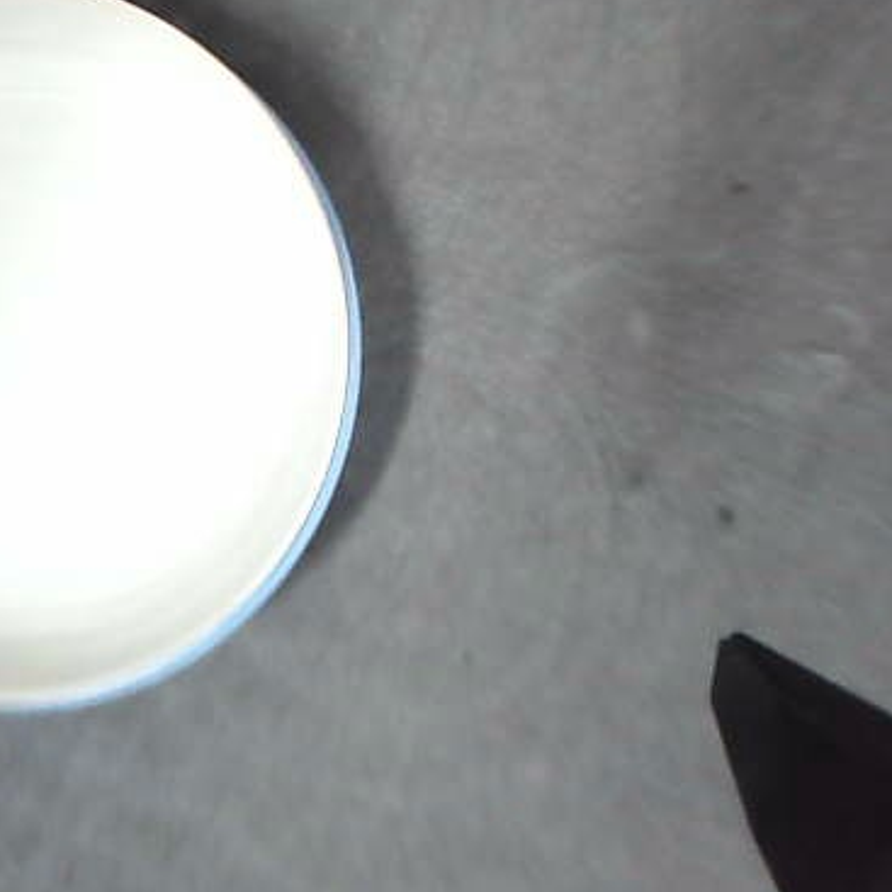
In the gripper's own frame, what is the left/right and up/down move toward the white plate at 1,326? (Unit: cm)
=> Left by 9.2 cm and down by 2.2 cm
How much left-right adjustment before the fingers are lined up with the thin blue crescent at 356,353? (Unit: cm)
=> Right by 1.1 cm
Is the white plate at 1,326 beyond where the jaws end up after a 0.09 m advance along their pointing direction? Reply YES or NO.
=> YES
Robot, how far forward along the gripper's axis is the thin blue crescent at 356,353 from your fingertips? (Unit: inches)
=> Around 6.8 in
